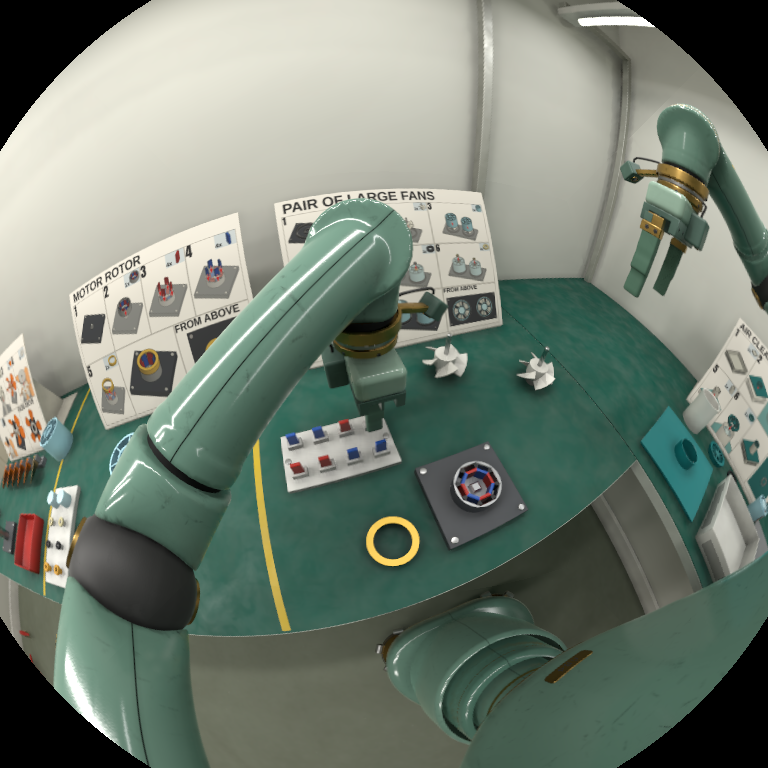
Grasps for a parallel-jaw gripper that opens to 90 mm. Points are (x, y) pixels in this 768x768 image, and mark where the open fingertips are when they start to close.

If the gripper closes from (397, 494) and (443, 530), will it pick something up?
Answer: No

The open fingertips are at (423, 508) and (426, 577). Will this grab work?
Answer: No

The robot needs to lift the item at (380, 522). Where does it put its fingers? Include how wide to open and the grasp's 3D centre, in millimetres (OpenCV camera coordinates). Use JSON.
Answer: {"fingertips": [[358, 537], [427, 545]], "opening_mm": 78, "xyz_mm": [10, 178, 268]}

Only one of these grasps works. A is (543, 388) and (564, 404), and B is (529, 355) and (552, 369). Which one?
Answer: B

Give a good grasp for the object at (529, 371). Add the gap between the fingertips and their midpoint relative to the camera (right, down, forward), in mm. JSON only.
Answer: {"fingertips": [[521, 396], [555, 385]], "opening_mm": 87, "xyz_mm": [265, 12, 410]}

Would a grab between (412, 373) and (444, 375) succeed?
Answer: No

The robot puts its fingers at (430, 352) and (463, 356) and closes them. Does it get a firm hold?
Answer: Yes

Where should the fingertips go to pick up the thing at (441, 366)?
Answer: [[424, 348], [478, 354]]

